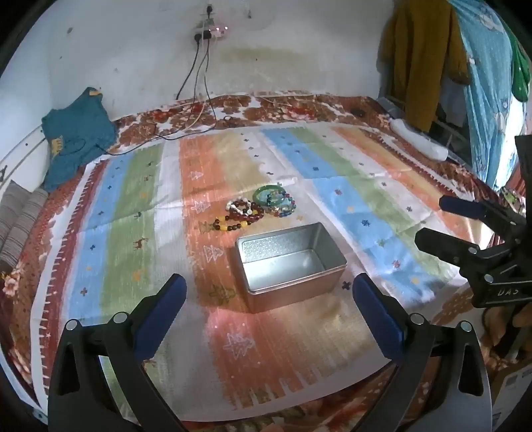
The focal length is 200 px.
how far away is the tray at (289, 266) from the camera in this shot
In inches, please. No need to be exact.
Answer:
13in.
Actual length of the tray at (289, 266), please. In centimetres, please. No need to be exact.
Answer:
15cm.
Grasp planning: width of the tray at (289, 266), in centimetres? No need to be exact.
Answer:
11cm.
